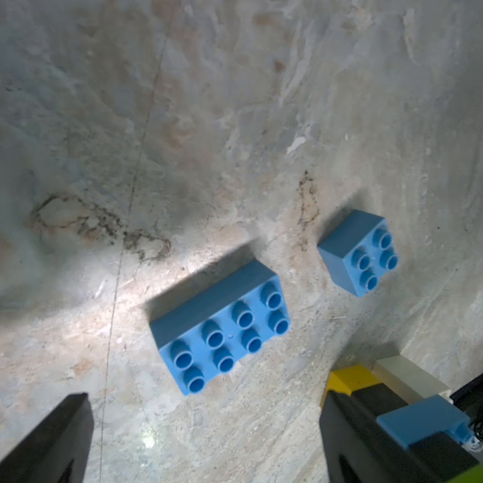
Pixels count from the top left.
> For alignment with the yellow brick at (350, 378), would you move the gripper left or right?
It's right for the yellow brick at (350, 378).
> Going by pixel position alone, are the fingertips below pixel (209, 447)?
No.
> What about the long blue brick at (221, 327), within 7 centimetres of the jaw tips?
yes
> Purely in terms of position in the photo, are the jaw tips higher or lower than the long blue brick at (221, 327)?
The jaw tips are lower in the photo.
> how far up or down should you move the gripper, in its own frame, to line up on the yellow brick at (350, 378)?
It's 8.3 centimetres down.
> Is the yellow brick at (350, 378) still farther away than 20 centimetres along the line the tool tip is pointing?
no
